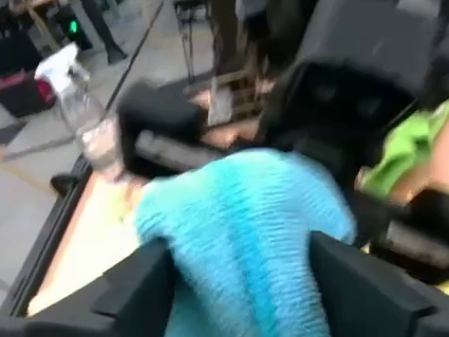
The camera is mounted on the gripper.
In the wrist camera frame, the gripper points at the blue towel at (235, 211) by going up.
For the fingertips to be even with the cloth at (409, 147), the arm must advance 342 mm.
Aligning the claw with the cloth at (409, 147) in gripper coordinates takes 248 mm right and 39 mm down.
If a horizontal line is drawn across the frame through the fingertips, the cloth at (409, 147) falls above it.
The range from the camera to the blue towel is 99 mm.
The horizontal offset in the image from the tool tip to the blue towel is 3 mm left.
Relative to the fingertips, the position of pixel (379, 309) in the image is lower.
